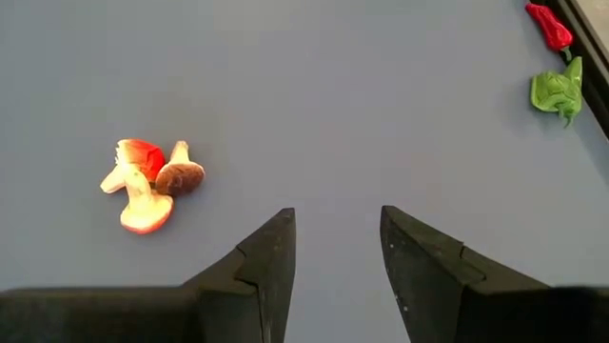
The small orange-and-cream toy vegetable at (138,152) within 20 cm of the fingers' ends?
yes
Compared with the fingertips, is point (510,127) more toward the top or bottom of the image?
top
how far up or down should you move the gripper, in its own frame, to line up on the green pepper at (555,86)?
up 3.4 cm
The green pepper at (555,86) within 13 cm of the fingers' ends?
no
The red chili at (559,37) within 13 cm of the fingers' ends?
no
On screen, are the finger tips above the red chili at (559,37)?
no
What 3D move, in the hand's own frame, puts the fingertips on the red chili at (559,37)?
right 20.9 cm; up 7.0 cm; forward 19.1 cm
